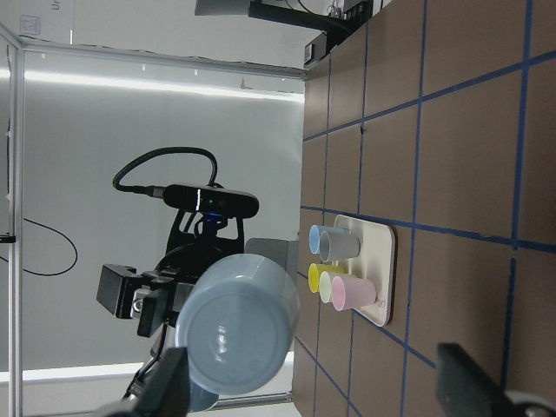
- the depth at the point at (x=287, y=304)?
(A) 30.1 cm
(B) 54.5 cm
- (A) 30.1 cm
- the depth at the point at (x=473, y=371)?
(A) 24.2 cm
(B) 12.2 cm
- (B) 12.2 cm
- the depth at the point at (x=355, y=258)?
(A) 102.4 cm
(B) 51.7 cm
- (A) 102.4 cm
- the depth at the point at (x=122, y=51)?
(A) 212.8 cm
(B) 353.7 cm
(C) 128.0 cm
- (C) 128.0 cm
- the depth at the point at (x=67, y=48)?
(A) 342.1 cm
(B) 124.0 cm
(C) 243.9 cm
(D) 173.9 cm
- (B) 124.0 cm
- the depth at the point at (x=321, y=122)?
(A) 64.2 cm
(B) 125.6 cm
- (B) 125.6 cm
